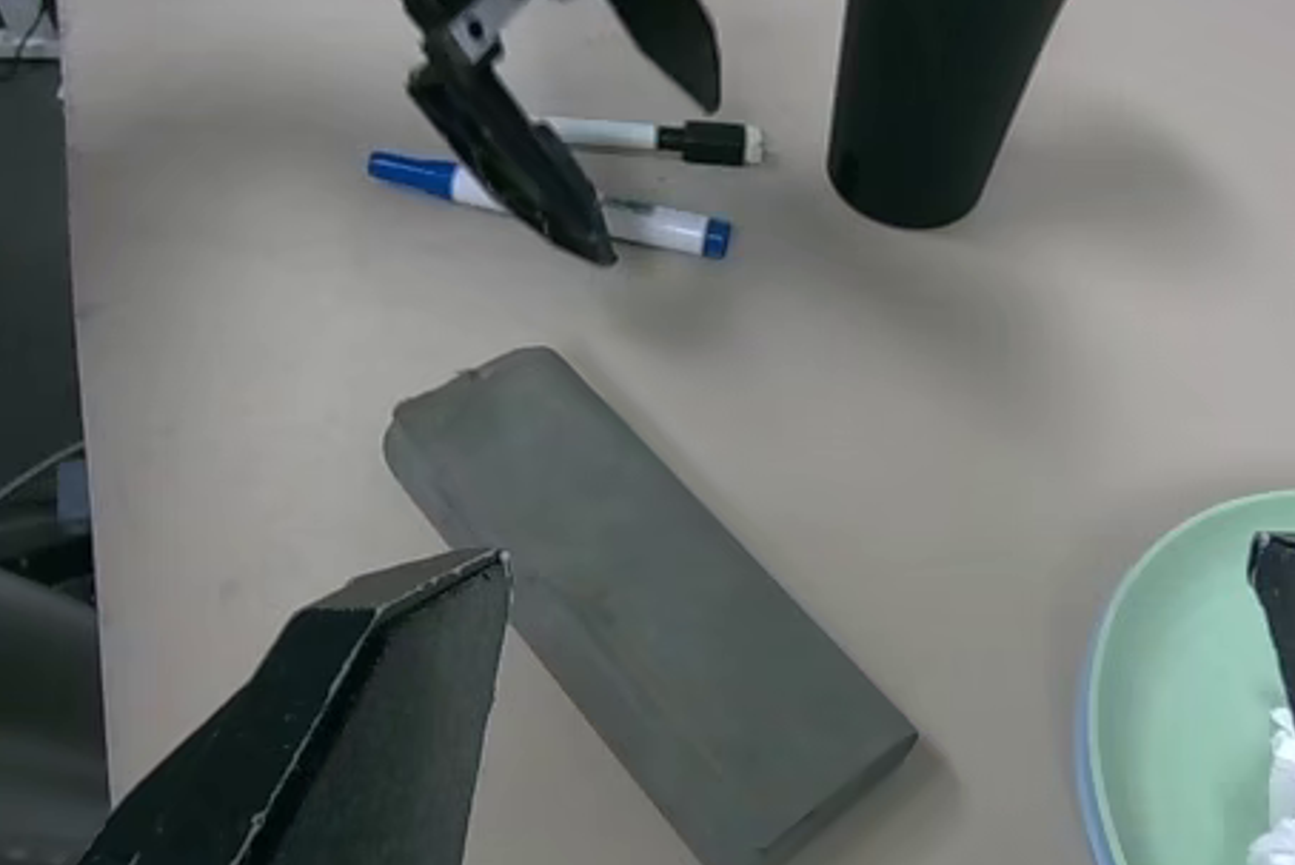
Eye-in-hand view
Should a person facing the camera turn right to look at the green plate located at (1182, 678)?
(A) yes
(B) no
(B) no
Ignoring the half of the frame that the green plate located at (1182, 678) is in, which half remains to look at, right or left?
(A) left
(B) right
(A) left
